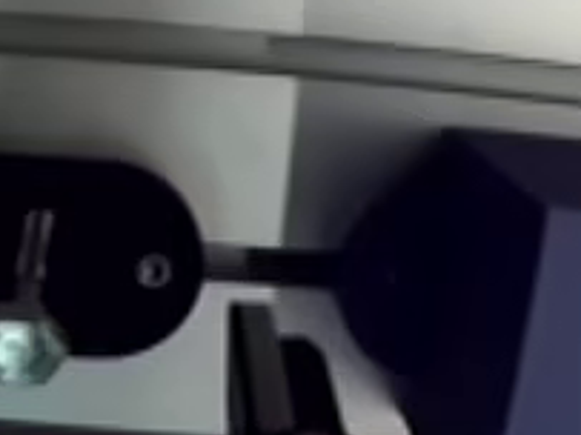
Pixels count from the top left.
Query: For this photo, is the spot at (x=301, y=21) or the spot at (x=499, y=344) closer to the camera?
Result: the spot at (x=499, y=344)
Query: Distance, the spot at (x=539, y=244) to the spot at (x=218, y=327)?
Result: approx. 9.6cm
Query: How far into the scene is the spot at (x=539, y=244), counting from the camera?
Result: approx. 19.2cm
